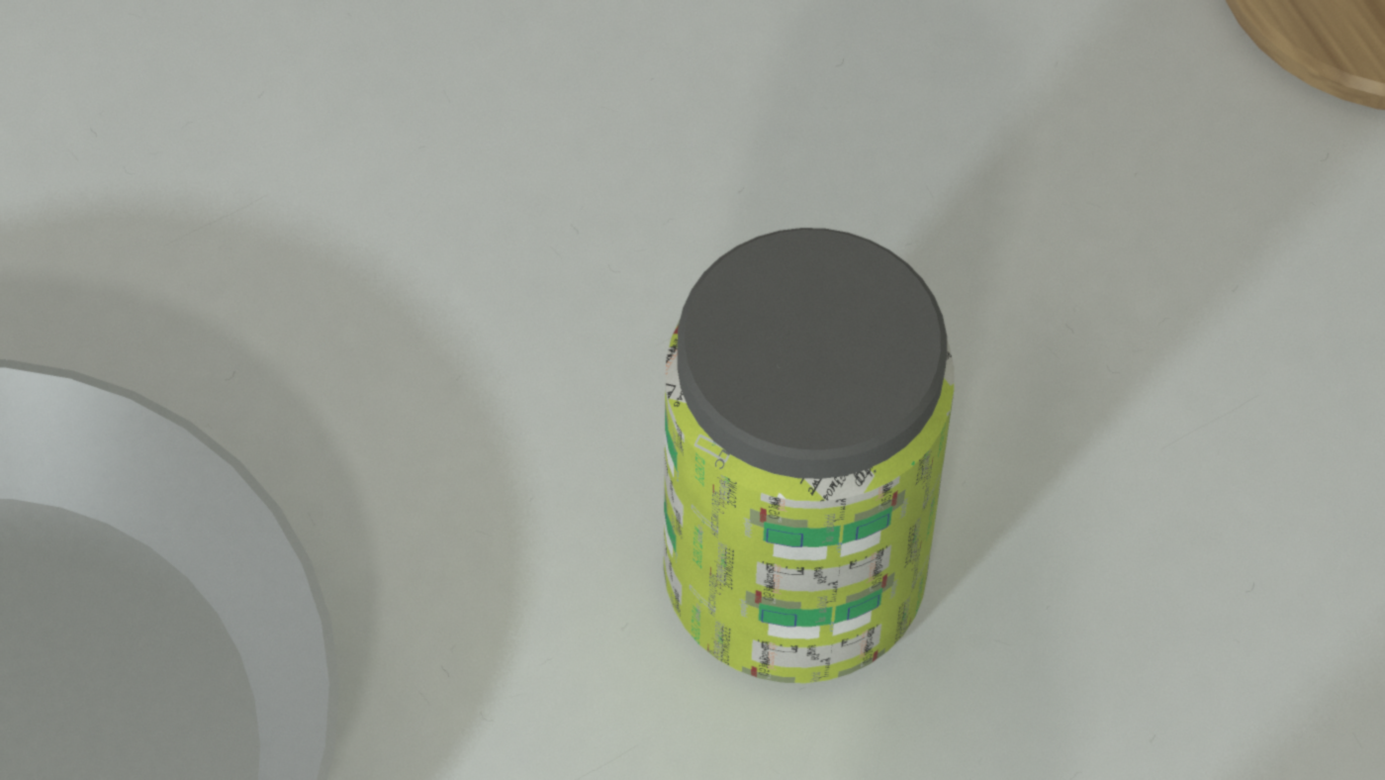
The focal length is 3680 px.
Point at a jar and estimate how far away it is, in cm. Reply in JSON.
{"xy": [803, 453], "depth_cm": 101.5}
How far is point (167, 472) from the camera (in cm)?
113.9
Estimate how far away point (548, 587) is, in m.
1.15
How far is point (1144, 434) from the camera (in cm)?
118.4
